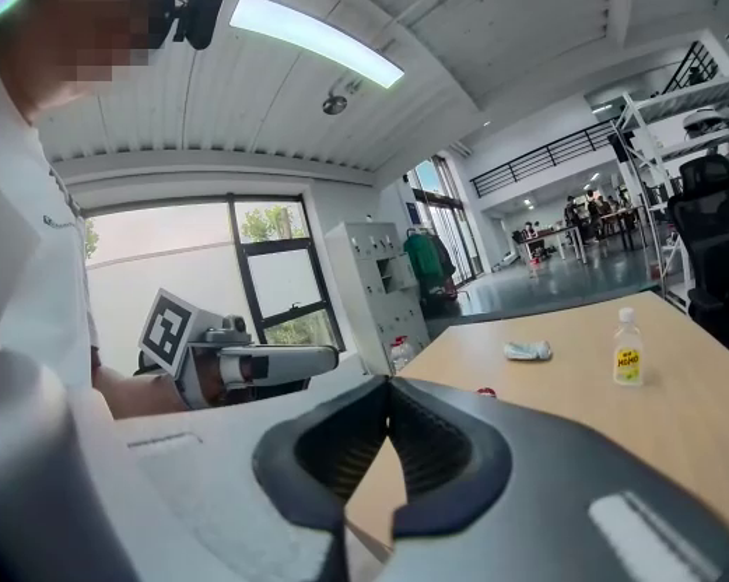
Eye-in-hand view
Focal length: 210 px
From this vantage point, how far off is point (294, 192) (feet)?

8.3

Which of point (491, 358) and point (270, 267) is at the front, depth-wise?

point (491, 358)

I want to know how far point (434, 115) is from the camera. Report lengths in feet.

6.3

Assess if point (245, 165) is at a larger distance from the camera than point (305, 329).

No

